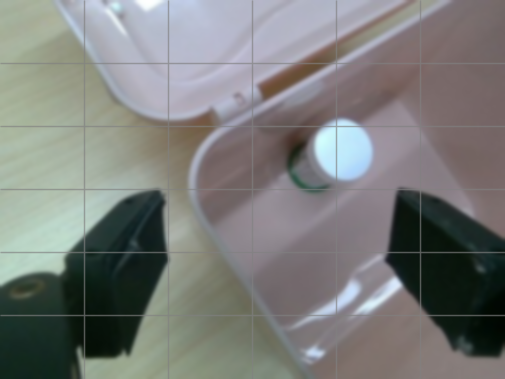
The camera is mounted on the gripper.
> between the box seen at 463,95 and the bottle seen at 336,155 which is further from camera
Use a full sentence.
Given the box seen at 463,95 and the bottle seen at 336,155, the farther one from the lens is the box.
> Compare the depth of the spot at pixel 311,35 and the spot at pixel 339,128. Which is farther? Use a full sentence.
Of the spot at pixel 311,35 and the spot at pixel 339,128, the camera is farther from the spot at pixel 339,128.
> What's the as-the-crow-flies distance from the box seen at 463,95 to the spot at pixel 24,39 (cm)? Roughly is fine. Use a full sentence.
A string stretched from the box seen at 463,95 to the spot at pixel 24,39 would measure 32cm.
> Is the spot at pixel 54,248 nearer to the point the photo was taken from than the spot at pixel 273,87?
no
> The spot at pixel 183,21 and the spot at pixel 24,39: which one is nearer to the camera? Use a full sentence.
From the camera's viewpoint, the closer of the spot at pixel 183,21 and the spot at pixel 24,39 is the spot at pixel 183,21.
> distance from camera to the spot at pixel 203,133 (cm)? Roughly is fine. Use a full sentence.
The spot at pixel 203,133 appears at a camera distance of 26cm.
